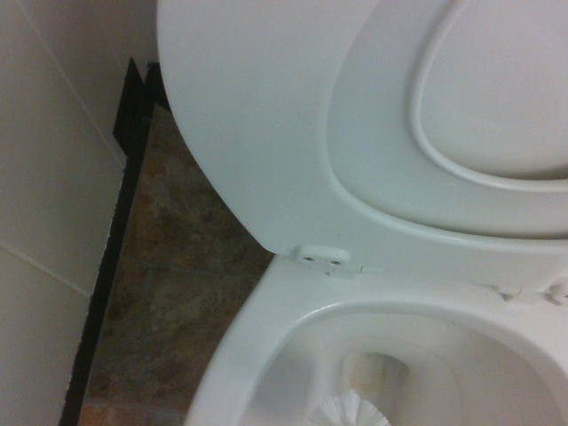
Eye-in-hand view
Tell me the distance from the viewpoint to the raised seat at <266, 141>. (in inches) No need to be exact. 10 inches
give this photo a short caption white toilet with its lid up
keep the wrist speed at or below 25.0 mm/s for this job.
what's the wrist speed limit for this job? the wrist speed limit is 25.0 mm/s.
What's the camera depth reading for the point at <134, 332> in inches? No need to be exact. 28 inches
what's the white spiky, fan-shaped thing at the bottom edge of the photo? it looks like the bristles of a brush.
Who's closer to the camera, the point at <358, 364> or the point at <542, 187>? the point at <542, 187>
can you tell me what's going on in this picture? it's a close view down at a white toilet with the lid and seat up, white bristles in the bowl, and brownish floor tiles next to a pale wall with dark trim.
